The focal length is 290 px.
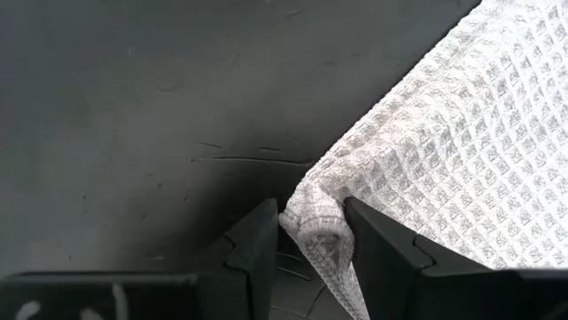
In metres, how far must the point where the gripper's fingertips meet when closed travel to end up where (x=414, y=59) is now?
0.07

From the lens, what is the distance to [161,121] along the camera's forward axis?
0.10 meters

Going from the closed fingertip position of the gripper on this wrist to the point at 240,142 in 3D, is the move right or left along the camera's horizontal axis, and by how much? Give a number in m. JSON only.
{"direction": "left", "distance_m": 0.026}

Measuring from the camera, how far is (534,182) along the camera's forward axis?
120mm

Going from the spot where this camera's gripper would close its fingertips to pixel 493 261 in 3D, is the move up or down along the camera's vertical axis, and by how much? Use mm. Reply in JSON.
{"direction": "down", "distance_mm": 22}

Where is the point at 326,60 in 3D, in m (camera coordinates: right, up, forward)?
(0.015, 0.038, 0.106)

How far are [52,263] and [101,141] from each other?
4.4cm

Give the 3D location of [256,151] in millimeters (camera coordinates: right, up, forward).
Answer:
(-11, 4, 104)

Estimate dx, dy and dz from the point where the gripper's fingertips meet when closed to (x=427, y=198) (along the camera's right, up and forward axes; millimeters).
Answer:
(45, 5, 3)

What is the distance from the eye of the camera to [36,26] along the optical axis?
0.311ft

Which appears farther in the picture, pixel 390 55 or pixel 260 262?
pixel 390 55

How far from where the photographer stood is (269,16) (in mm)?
104

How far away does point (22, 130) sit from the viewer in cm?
9.5

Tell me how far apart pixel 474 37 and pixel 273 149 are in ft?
0.30

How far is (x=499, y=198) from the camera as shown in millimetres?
118

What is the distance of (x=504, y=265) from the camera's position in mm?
118

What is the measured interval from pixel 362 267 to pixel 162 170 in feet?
0.24

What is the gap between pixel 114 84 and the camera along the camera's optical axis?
9.8cm

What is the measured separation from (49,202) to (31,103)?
33 mm

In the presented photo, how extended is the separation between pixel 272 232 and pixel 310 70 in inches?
2.34

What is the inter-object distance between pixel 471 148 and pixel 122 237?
5.37 inches

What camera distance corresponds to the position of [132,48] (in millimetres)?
98

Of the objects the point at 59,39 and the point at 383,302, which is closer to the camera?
the point at 383,302

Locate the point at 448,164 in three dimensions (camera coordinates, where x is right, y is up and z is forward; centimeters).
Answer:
(6.4, -0.1, 11.3)

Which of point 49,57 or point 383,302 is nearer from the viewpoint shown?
point 383,302
